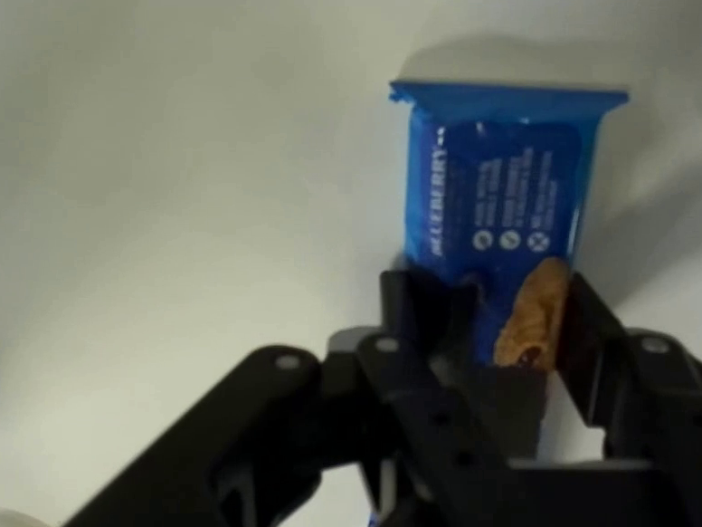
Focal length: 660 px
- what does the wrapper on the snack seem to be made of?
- it looks like thin, shiny plastic film.
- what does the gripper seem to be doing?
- grasping a packaged snack
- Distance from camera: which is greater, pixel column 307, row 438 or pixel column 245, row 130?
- Pixel column 245, row 130
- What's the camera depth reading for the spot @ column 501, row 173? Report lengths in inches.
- About 5.5 inches
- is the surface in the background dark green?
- no, it's whitish
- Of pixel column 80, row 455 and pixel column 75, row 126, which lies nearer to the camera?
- Pixel column 75, row 126
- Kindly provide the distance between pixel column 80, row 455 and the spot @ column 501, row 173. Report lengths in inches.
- About 5.6 inches
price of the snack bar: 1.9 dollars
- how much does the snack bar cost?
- the snack bar costs 1.9 dollars.
